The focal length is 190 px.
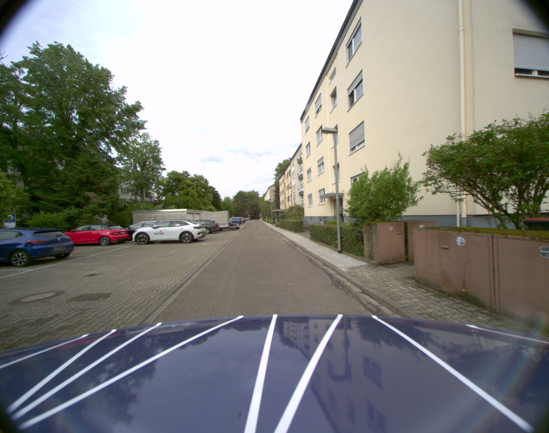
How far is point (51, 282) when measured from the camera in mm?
5883

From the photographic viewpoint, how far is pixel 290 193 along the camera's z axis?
1685 inches

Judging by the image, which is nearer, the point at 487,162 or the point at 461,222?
the point at 487,162

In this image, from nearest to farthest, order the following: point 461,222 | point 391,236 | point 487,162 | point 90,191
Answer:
point 487,162, point 391,236, point 461,222, point 90,191

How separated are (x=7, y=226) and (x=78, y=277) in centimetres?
548

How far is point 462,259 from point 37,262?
41.3 ft

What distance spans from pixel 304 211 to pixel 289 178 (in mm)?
21982

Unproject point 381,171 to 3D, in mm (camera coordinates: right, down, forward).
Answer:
(4995, -2209, 9054)

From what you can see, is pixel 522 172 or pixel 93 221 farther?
pixel 93 221

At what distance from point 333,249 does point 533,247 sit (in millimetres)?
5543

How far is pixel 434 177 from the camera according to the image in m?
3.35

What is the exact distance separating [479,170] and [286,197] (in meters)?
45.9

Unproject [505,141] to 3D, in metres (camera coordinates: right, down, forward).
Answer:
(3.14, -1.05, 2.63)

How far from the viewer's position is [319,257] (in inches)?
287

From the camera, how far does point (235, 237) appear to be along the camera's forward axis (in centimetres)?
1598

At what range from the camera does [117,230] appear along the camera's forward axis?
1296cm

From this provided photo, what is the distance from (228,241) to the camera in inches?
528

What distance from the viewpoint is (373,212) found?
5.69 metres

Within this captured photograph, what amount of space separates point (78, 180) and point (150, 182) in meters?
26.9

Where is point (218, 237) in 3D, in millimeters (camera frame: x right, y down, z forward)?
(-4945, 1642, 16771)

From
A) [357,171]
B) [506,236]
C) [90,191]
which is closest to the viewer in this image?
[506,236]

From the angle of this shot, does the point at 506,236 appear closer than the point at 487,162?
No

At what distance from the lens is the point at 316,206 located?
19.1 meters
